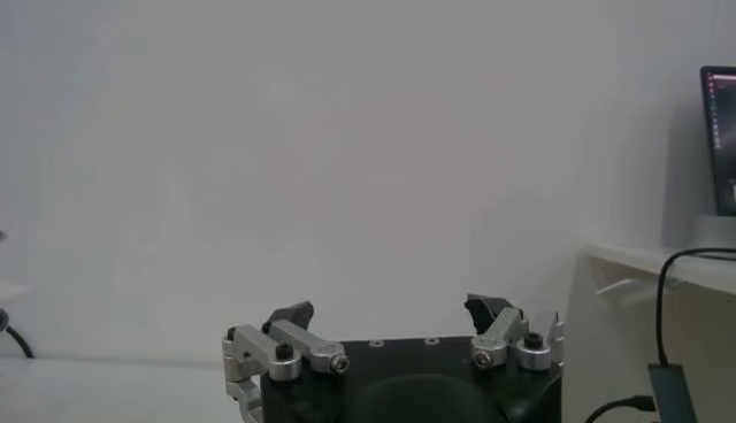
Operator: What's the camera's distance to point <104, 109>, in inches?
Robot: 22.1 inches
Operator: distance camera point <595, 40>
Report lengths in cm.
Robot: 56.8 centimetres
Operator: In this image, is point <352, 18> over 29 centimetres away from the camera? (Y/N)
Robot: Y
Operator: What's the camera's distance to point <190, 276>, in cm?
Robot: 58.3 centimetres
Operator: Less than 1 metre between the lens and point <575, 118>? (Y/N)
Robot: Y
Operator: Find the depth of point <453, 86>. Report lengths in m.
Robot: 0.569 metres
